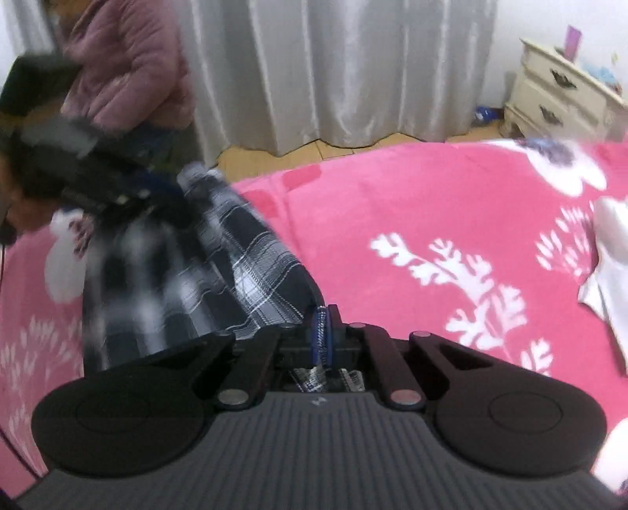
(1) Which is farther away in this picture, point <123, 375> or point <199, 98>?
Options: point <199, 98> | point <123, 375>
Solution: point <199, 98>
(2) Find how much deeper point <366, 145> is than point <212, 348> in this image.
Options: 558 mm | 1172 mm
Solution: 1172 mm
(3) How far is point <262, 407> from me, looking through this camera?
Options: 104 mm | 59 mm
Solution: 59 mm
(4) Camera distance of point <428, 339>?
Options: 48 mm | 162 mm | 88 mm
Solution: 88 mm
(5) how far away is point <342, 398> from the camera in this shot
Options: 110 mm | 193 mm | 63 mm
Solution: 63 mm
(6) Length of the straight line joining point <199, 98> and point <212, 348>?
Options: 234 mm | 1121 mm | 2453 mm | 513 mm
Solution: 1121 mm
